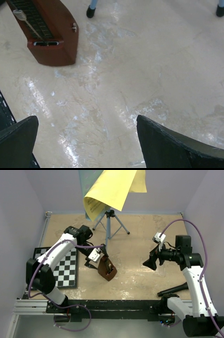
The metronome located at (51, 36) has a depth from the camera of 12.9 inches.
To line up with the metronome located at (51, 36), the gripper must shift left.
